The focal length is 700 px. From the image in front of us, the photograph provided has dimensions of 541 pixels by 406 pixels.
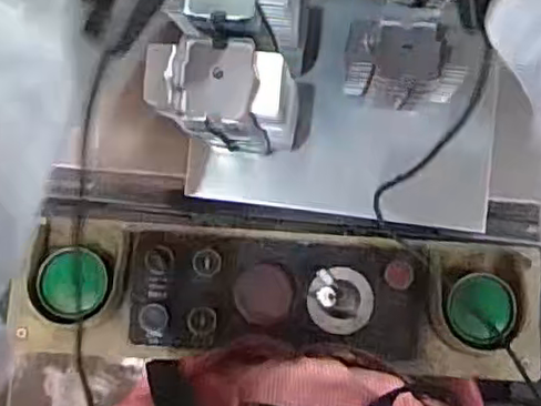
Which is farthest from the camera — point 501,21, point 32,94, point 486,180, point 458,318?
point 458,318

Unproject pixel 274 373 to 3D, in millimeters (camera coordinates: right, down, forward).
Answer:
(3, 136, 557)

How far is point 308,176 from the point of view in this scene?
24.88 inches

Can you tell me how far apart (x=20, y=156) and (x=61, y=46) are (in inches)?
2.08

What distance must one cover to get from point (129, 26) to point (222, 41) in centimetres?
15.0

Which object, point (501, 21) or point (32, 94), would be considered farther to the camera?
point (501, 21)

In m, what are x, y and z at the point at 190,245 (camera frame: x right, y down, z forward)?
(-0.084, 0.045, 0.739)

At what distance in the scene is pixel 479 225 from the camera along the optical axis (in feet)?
2.027

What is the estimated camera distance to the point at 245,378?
554 mm

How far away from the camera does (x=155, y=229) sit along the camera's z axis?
2.444ft

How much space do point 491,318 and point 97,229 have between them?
1.382 feet

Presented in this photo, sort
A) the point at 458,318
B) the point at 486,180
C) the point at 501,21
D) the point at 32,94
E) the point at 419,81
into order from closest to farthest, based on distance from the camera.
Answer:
the point at 32,94
the point at 501,21
the point at 419,81
the point at 486,180
the point at 458,318

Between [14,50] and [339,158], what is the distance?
0.367 metres

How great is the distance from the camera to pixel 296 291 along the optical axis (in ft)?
2.398

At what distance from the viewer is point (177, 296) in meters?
0.733

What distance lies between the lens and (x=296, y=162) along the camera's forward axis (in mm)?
629

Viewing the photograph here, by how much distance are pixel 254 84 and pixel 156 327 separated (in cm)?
35.8

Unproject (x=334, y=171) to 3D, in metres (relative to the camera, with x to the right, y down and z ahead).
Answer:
(0.057, -0.028, 0.629)

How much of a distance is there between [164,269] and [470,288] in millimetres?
315

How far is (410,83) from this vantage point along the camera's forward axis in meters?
0.560

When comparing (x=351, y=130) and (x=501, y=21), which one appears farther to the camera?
(x=351, y=130)

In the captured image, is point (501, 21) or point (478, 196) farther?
point (478, 196)

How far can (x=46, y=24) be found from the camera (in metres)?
0.307
